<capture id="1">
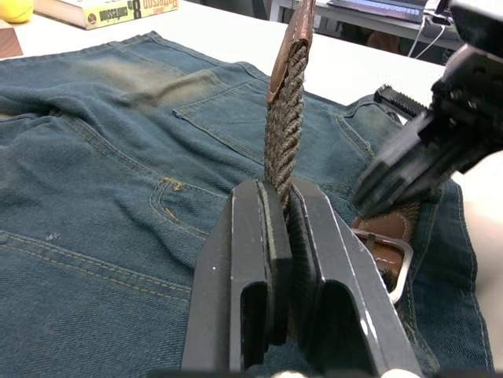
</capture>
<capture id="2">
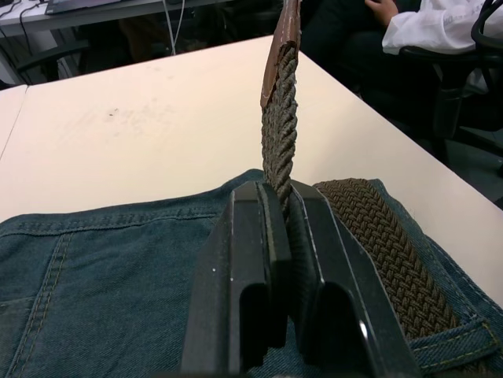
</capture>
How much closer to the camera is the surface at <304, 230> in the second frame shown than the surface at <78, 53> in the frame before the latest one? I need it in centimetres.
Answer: 33.3 cm
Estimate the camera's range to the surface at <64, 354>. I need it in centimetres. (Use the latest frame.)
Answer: Approx. 17.6 cm
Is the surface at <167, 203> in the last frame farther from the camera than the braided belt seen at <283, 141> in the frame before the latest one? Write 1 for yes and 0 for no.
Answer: 1
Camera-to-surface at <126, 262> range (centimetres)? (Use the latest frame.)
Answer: Approx. 21.9 cm
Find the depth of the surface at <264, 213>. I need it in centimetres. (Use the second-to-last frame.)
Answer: Approx. 7.0 cm
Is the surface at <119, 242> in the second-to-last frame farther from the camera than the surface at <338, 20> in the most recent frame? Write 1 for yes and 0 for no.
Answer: 0
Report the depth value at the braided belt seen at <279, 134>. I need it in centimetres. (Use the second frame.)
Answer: Approx. 8.6 cm
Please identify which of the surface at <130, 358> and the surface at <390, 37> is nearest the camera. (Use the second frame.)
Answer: The surface at <130, 358>
